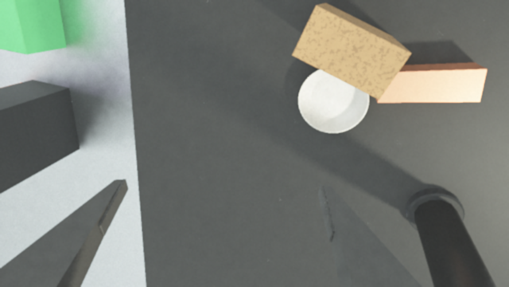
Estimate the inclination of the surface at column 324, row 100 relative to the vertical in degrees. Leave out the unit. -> 90
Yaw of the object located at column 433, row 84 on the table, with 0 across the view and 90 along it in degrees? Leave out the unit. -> 5
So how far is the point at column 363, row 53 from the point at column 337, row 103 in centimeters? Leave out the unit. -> 19
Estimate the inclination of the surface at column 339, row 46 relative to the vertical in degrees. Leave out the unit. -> 90
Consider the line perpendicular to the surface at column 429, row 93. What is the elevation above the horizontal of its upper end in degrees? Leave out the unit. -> 90
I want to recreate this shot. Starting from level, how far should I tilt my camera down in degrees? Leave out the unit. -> 60
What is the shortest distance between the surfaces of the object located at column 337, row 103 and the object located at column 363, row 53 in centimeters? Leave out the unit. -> 1
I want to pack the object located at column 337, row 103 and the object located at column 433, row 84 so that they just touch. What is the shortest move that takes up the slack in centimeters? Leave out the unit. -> 1
